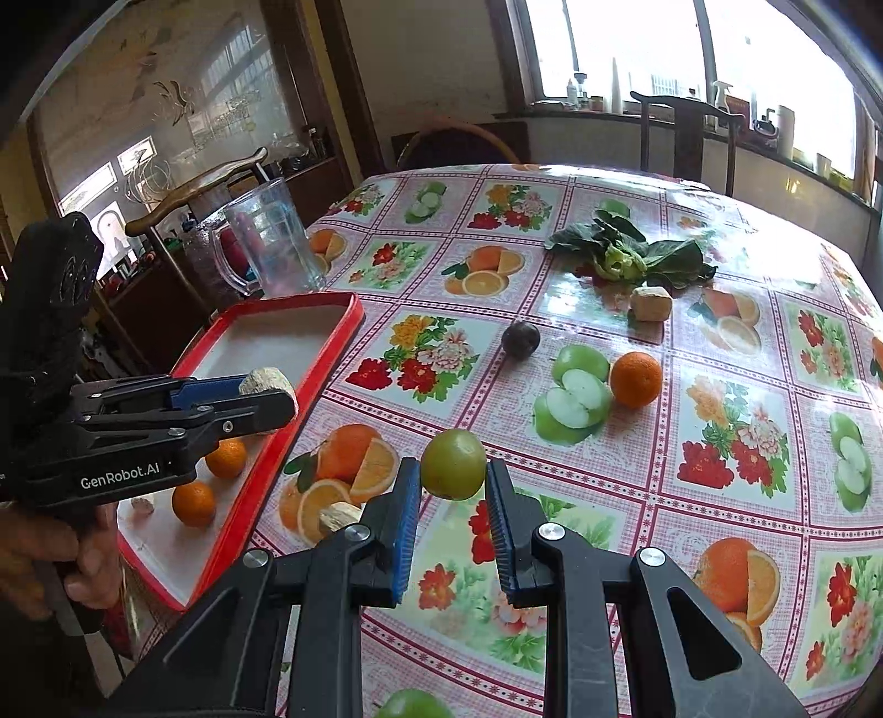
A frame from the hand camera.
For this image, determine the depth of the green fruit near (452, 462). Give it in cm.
12.0 cm

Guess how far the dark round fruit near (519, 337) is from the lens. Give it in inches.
9.2 in

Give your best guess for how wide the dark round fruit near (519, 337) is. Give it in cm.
2.6 cm

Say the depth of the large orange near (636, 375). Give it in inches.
7.3 in

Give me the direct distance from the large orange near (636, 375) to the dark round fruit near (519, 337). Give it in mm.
85 mm

